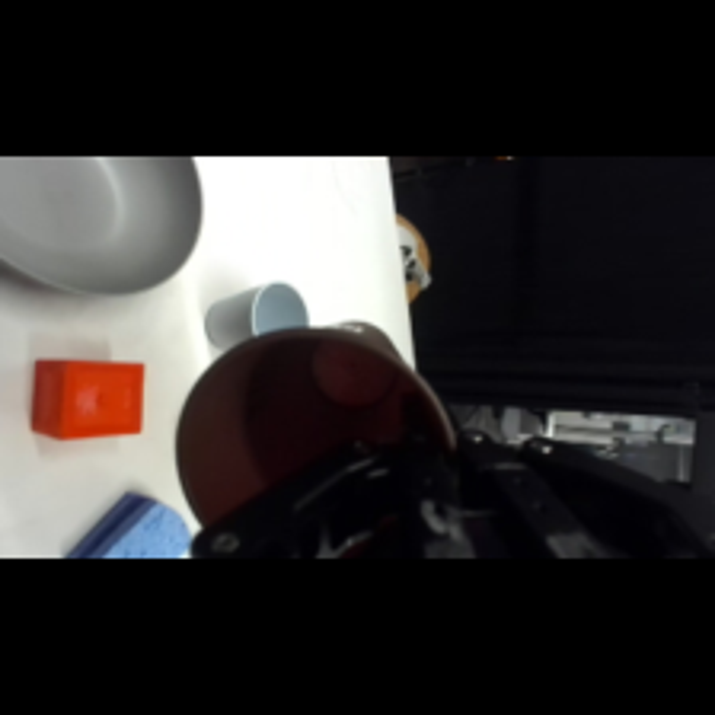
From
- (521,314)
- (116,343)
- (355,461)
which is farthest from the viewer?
(521,314)

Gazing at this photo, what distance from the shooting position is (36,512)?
0.283 m

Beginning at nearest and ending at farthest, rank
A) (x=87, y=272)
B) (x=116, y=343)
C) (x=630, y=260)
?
(x=87, y=272)
(x=116, y=343)
(x=630, y=260)

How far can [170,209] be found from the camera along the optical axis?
0.335 metres

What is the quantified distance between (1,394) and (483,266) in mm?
1500

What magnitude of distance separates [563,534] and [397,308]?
0.671m

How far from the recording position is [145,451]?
346 millimetres

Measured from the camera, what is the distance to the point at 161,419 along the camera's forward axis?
1.174 ft

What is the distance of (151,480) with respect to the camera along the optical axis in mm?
350

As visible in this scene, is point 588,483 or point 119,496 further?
point 119,496

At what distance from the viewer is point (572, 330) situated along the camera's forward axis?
142.9 centimetres

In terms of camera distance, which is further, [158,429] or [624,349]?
[624,349]

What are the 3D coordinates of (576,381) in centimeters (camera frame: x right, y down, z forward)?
(81.6, 7.2, 145.1)

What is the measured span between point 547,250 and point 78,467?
1495 mm

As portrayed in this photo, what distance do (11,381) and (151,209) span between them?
0.172 m

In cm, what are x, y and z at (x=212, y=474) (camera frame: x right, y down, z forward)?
(-5.6, 4.3, 14.7)

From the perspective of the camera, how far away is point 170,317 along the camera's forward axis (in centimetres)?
36.6

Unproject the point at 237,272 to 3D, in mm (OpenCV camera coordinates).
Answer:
(-135, -100, 431)

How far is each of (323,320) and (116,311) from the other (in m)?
0.271

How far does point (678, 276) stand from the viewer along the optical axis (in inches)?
49.31

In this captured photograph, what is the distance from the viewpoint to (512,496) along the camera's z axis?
86 millimetres

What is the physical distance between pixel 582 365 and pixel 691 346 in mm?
322

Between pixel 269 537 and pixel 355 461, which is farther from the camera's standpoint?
pixel 355 461
